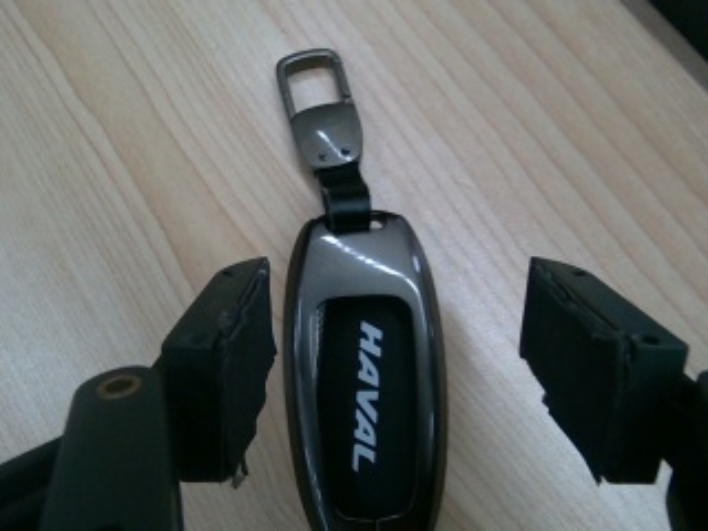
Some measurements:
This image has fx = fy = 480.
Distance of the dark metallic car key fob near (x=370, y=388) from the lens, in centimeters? Approximately 12.1cm.
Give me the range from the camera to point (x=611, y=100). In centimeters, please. Roughly 15.4cm from the viewpoint.
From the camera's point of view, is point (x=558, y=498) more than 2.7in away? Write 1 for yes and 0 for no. 1
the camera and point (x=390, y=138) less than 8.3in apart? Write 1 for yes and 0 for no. 1
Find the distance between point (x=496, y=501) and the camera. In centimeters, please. Roughly 13.0cm from the viewpoint.
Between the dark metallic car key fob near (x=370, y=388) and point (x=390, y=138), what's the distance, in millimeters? They're about 78mm apart.
